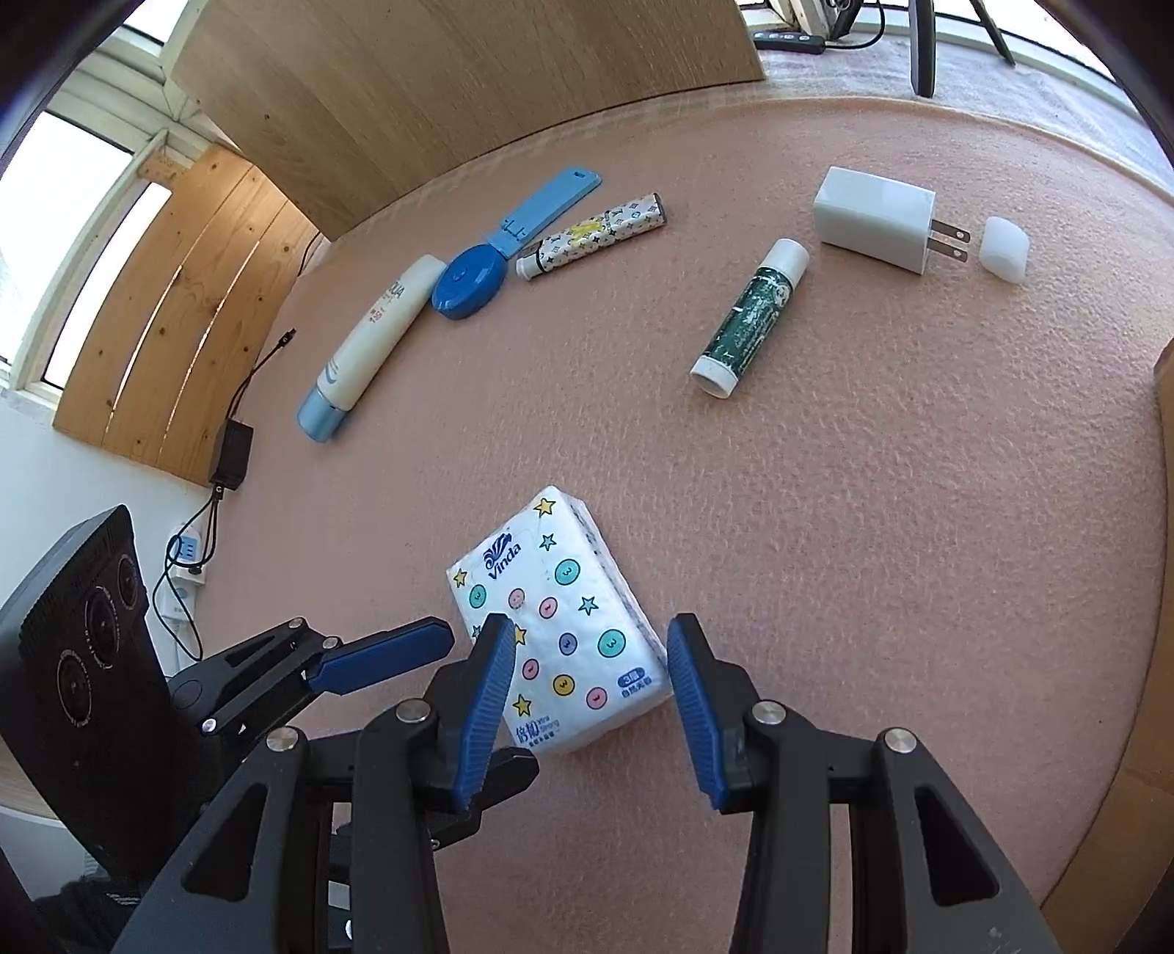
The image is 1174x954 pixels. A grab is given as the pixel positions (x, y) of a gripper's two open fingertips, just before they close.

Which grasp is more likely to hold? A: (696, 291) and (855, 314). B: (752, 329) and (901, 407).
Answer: A

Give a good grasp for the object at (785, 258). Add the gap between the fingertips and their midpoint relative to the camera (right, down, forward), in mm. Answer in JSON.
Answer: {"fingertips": [[719, 305], [803, 338]], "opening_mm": 37, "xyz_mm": [63, -69, 149]}

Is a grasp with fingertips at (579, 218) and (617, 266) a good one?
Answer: Yes

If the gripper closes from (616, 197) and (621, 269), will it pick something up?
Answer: Yes

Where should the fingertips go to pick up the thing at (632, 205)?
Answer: [[573, 216], [605, 275]]

